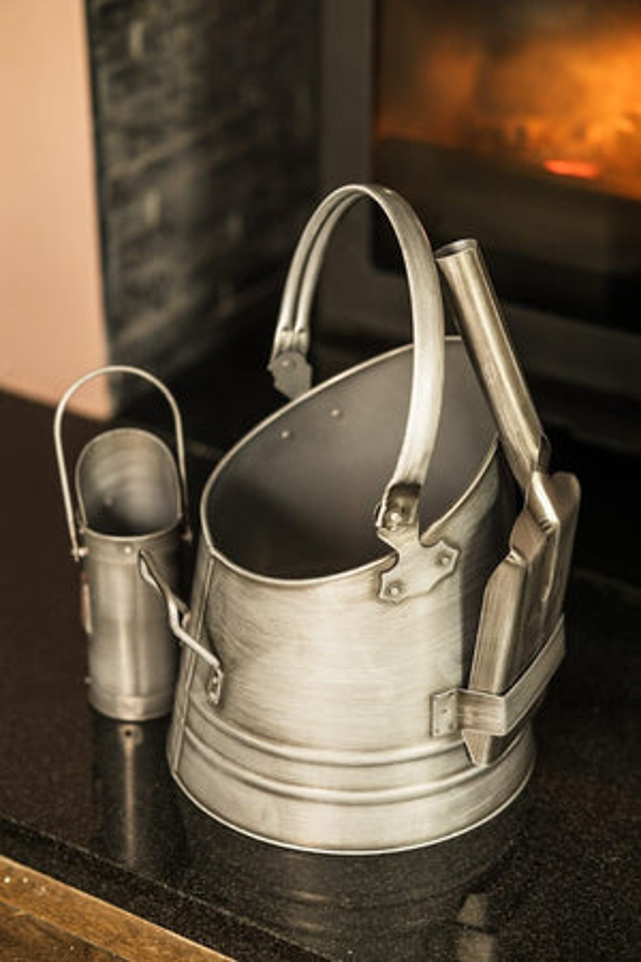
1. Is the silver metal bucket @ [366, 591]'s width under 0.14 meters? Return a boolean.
false
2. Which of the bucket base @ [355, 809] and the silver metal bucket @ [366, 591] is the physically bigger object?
the silver metal bucket
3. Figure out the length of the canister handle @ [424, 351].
0.27 meters
